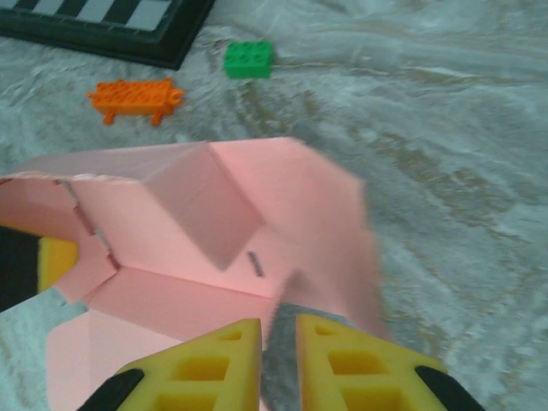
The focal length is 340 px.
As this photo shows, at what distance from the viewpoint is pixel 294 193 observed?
13.8 centimetres

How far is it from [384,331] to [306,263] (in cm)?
13.1

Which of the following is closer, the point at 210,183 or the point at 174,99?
the point at 210,183

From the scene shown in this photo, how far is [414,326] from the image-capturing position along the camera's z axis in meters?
0.250

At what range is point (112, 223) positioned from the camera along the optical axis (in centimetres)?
22.3

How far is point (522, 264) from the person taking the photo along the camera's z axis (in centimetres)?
24.7

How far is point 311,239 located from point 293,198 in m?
0.023

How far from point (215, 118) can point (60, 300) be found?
240 mm

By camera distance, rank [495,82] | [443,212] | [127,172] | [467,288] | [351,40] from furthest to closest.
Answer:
1. [351,40]
2. [495,82]
3. [443,212]
4. [467,288]
5. [127,172]

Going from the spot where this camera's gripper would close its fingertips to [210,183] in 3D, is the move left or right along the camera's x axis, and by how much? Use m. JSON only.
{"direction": "left", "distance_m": 0.028}

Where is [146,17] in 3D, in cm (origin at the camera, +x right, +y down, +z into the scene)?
(-14.4, -21.1, 37.1)

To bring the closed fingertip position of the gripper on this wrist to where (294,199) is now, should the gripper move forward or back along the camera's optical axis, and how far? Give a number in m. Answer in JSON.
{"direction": "forward", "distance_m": 0.047}

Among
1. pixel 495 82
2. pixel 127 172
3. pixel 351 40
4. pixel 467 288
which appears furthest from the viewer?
pixel 351 40

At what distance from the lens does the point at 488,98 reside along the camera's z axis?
0.963 feet

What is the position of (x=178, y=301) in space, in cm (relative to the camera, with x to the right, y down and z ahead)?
(-6.3, 6.2, 21.6)

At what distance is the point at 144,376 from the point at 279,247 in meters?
0.107

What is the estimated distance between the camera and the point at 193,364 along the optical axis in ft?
0.236

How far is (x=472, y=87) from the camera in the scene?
30.0 cm

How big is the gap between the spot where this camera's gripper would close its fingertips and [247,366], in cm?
2.8

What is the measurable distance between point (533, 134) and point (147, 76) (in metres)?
0.399

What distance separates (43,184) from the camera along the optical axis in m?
0.209

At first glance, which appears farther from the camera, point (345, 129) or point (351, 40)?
point (351, 40)

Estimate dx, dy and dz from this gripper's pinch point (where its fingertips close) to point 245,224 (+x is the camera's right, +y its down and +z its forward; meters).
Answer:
(-0.014, -0.027, 0.057)

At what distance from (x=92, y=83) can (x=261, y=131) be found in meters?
0.245

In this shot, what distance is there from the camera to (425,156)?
29.0 centimetres

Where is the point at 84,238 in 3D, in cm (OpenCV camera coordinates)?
(-13.6, 2.3, 23.6)

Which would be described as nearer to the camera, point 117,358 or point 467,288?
point 117,358
